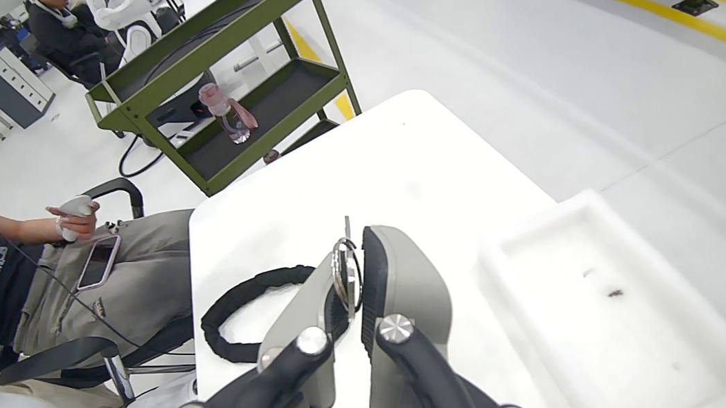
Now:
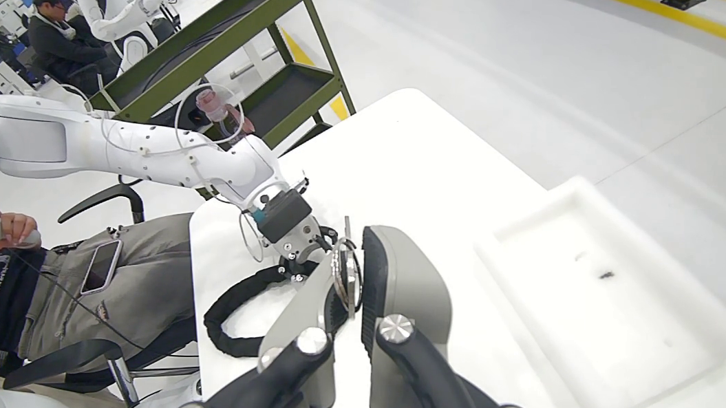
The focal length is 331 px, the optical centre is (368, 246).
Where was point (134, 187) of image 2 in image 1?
[134, 180]
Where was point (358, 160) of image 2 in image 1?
[363, 163]
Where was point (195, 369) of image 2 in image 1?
[191, 367]
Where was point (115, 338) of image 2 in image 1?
[111, 336]
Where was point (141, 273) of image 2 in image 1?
[139, 271]
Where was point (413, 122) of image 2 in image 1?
[419, 125]
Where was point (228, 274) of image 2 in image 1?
[226, 276]
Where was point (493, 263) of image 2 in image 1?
[499, 276]
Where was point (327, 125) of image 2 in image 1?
[332, 123]
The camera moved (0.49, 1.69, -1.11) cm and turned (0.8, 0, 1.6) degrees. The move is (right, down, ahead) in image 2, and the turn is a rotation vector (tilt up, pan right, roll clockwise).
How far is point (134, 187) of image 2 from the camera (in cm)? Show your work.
Match in image 1: (134, 180)
Lens distortion: small
Corrected for the turn = (134, 180) rotated by (-0.8, 0, -1.6) degrees = (133, 191)
Shift in y = 191 - 187 = 4 px, too small to triangulate
Depth by eye ~ 226.7 cm
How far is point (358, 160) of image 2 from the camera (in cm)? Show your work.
Match in image 1: (363, 163)
Lens distortion: small
Corrected for the turn = (363, 163) rotated by (-0.8, 0, -1.6) degrees = (361, 168)
Shift in y = 168 - 160 = 8 px, too small to triangulate
Depth by eye ~ 65.6 cm
